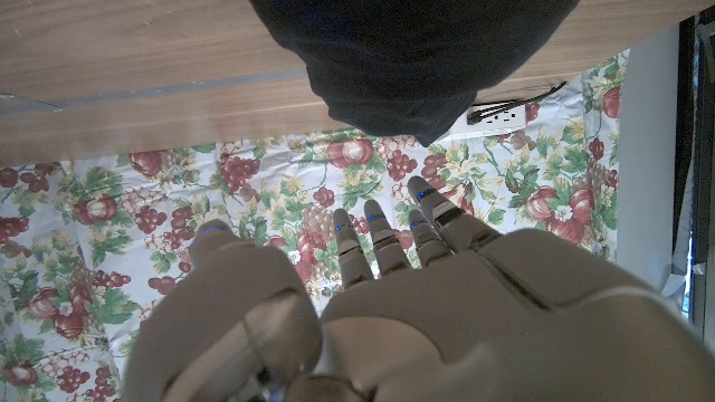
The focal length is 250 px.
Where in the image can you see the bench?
(133,56)

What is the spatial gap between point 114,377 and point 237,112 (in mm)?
681

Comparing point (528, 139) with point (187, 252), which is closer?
point (528, 139)

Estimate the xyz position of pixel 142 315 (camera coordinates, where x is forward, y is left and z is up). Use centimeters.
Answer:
(55.9, 48.8, -21.2)

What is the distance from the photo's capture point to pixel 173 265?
561mm

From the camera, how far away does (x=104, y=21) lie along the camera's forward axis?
161 millimetres

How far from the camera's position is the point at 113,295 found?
1.786 feet

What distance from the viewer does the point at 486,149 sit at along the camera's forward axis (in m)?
0.455

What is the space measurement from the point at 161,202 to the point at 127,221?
0.263 ft

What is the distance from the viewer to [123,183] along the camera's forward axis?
1.731ft

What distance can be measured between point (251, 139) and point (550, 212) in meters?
0.579

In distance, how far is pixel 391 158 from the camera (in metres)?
0.480

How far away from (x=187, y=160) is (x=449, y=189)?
0.543m

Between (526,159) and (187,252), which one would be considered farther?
(187,252)

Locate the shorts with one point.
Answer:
(413,56)

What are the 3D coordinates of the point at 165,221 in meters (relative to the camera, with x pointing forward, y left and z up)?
(0.546, 0.425, -0.017)

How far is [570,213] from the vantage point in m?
0.440

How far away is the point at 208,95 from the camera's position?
27.8 cm
